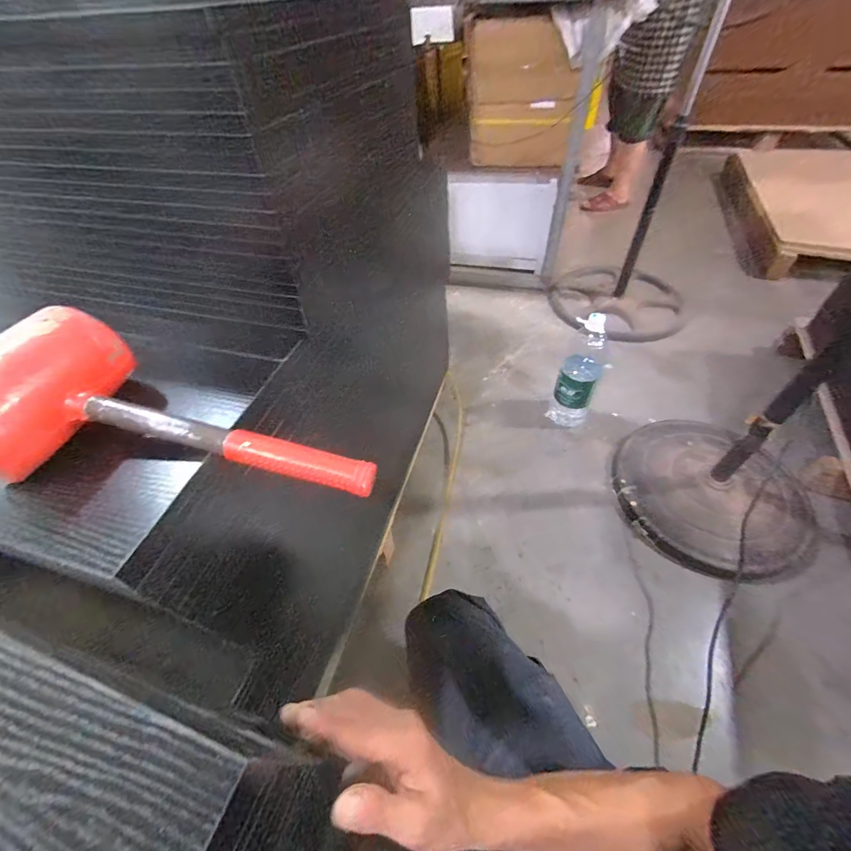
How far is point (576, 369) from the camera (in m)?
1.00
